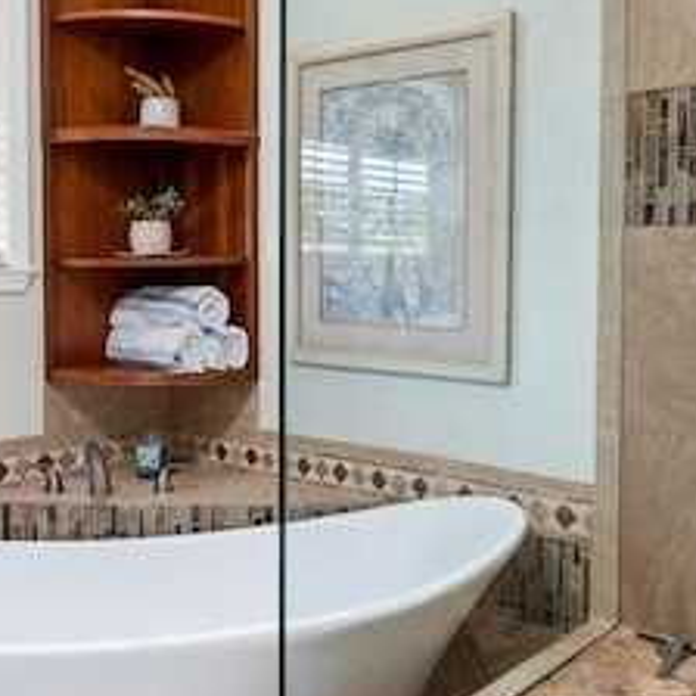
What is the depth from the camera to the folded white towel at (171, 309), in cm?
279.7
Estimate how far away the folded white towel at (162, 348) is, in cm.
273.0
